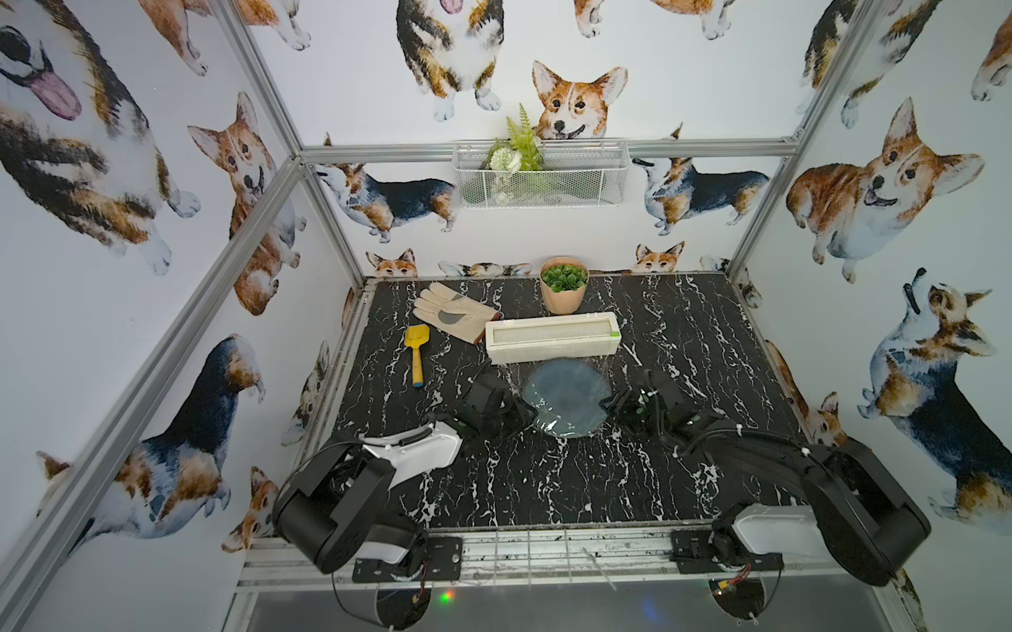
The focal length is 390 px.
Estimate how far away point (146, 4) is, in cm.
58.2
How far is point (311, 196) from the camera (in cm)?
100.2
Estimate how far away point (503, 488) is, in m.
0.839
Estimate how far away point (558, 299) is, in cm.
107.4
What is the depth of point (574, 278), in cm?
104.1
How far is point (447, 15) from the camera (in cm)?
75.6
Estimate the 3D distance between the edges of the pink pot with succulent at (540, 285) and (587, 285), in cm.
12.4
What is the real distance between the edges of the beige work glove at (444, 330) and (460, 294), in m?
0.123
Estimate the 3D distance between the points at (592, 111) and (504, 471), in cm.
83.2
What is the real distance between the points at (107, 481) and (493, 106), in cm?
89.2
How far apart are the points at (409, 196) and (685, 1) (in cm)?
74.5
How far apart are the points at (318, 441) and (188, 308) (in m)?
0.443
